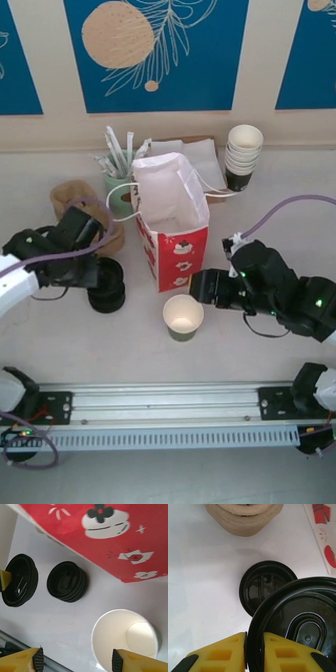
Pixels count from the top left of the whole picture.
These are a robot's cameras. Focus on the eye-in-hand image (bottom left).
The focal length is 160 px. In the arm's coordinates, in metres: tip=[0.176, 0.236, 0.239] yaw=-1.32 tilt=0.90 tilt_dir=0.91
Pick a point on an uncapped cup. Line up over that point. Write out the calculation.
Uncapped cup: at (124, 639)
Going straight down, the gripper lands at: (157, 640)
Offset right in the picture ~ -0.056 m
Offset up in the picture ~ 0.000 m
Picture right, in the arm's axes = (cos(yaw), sin(yaw)) = (cos(-1.32), sin(-1.32)) = (0.248, -0.969)
Picture up, in the arm's axes = (-sin(yaw), cos(yaw)) = (0.969, 0.248)
Move = offset right * picture right + offset up * picture up = -0.056 * (0.248, -0.969) + 0.000 * (0.969, 0.248) = (-0.014, 0.054) m
Goal = tip + move = (0.176, 0.236) + (-0.014, 0.054) = (0.162, 0.290) m
Length of the move = sqrt((-0.014)**2 + 0.054**2) = 0.056 m
Lined up before the move (within 0.02 m)? 0.056 >= 0.02, so no
